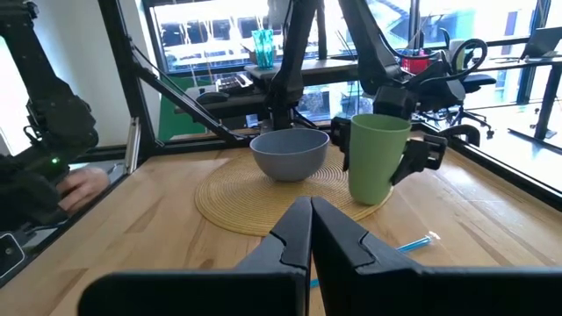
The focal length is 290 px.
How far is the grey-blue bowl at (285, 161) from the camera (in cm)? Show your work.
Physical size ≈ 12.4 cm
Edge pixels: (253, 154), (325, 154)
Size in pixels = 325 − 253 = 72 px
Distance = focal length × physical size / size in pixels = 290 × 12.4 / 72 = 49.9 cm
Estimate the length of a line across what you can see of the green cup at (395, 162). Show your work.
Physical size ≈ 14.2 cm
Edge pixels: (346, 155), (435, 168)
Size in pixels = √((435 − 346)² + (168 − 155)²) = 90 px
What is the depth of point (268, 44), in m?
1.231
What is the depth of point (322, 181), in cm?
52.0
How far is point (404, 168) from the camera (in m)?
0.405
